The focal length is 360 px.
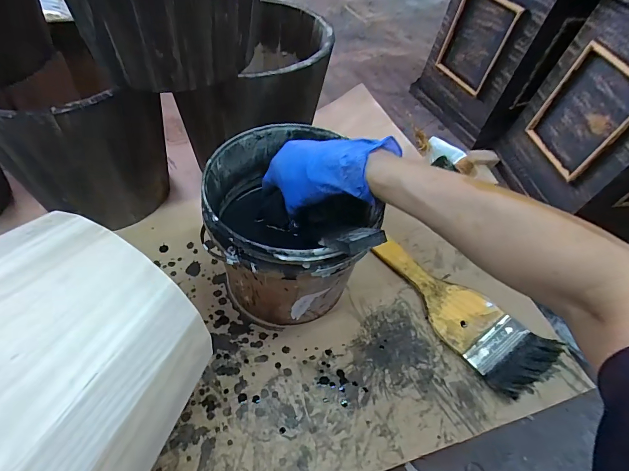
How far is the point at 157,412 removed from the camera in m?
0.22

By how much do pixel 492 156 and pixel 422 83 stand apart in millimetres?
224

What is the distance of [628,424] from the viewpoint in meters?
0.19

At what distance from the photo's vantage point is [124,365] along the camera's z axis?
0.20 m

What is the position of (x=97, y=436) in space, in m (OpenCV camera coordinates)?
(-0.114, 0.105, 0.177)

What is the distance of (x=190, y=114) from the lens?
0.47m

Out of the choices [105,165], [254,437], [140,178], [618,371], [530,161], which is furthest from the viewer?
[530,161]

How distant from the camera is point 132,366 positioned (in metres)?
0.20

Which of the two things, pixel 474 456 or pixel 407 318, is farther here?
pixel 474 456

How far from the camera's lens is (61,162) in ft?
1.18

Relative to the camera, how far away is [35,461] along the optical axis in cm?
15.1

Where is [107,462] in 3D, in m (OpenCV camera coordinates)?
(-0.111, 0.121, 0.181)

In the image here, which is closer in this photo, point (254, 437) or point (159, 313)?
point (159, 313)

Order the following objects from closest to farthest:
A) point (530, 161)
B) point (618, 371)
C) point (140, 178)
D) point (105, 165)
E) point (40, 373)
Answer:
point (40, 373), point (618, 371), point (105, 165), point (140, 178), point (530, 161)

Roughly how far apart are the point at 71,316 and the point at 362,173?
0.22m

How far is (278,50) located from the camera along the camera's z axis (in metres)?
0.56

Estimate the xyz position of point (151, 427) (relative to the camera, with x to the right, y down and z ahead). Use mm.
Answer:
(-101, 118, 211)

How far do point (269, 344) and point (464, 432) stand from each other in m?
0.21

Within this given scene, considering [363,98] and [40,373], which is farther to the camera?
[363,98]

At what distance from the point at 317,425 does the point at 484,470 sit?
87.8cm

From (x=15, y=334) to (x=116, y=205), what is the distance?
0.32 meters

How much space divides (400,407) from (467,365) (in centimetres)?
9.0

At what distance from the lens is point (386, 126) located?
1.948 feet
